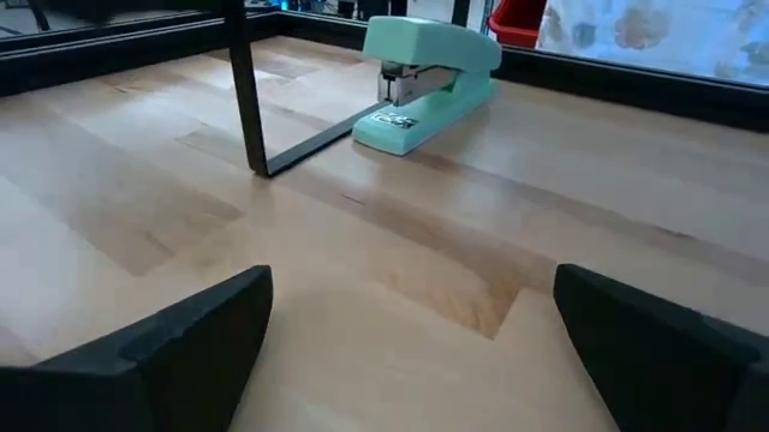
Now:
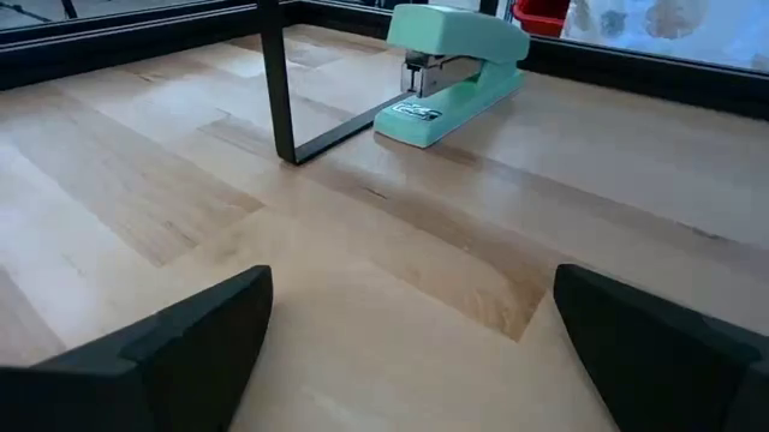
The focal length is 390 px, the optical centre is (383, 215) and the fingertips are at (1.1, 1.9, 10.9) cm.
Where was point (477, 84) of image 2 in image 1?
[452, 93]
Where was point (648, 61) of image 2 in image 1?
[617, 71]
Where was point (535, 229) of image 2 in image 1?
[515, 233]
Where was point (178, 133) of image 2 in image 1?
[154, 144]
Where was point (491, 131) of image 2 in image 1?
[468, 138]
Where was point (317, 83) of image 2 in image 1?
[297, 94]
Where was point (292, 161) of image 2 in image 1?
[264, 172]
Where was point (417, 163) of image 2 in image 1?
[395, 171]
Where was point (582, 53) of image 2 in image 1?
[554, 63]
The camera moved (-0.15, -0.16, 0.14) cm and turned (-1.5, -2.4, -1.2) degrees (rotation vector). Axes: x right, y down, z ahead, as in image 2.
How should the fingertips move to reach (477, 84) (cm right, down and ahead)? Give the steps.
In image 1: (452, 93)
Lens distortion: small
Corrected for the turn = (452, 93) rotated by (1.5, 2.4, 1.2) degrees = (472, 82)
Disparity in x = 472 − 477 = -5 px, too small to triangulate
Depth by eye ≈ 22.9 cm
Right of the camera = (x − centre x) × depth ÷ focal length = (477 − 383) × 22.9 ÷ 390 = 5.5 cm
Down from the camera = (y − centre y) × depth ÷ focal length = (84 − 215) × 22.9 ÷ 390 = -7.7 cm
Offset = (right, down, depth) − fingertips = (5.5, -7.7, 22.9) − (1.1, 1.9, 10.9) = (4.4, -9.6, 12.0) cm
Between the fingers? no
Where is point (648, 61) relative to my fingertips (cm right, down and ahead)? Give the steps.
In image 1: (617, 71)
Lens distortion: small
Corrected for the turn = (617, 71) rotated by (1.5, 2.4, 1.2) degrees = (646, 61)
Disparity in x = 646 − 648 = -2 px, too small to triangulate
Depth by eye ≈ 26.0 cm
Right of the camera ≈ 17.9 cm
Down from the camera ≈ -10.4 cm
Offset = (right, down, depth) − fingertips = (17.9, -10.4, 26.0) − (1.1, 1.9, 10.9) = (16.8, -12.3, 15.1) cm
Between the fingers? no
